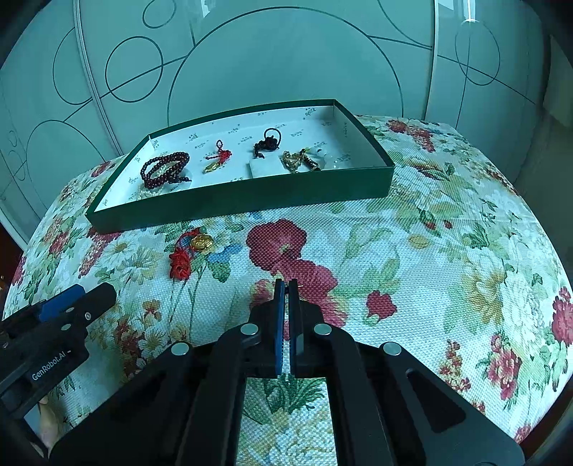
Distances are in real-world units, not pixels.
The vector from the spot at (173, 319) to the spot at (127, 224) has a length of 12.9 cm.
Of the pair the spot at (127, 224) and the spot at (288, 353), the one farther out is the spot at (127, 224).
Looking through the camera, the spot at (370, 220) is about 17.7 cm away.
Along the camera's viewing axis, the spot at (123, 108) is 32.1 cm out.
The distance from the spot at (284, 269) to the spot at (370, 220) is 8.4 cm.
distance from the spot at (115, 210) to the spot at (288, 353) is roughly 20.7 cm
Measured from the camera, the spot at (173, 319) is 13.2 cm away.
